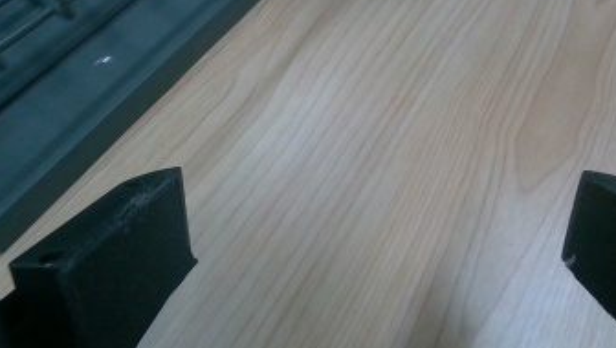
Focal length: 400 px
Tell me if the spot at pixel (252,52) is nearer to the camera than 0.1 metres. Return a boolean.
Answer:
false
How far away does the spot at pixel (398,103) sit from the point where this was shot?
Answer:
0.172 metres from the camera.
